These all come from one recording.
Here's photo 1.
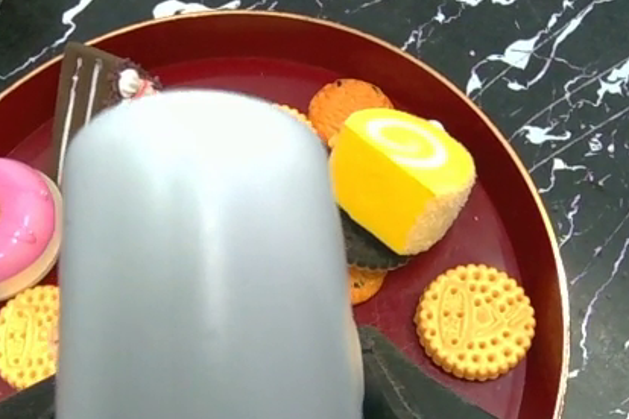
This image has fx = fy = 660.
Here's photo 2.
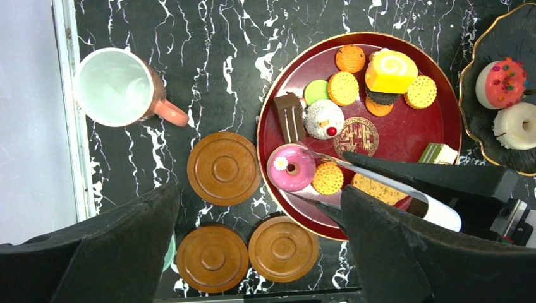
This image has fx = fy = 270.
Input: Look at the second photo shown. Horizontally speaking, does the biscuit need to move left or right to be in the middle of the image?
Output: left
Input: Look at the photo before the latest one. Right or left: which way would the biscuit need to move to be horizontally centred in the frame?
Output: left
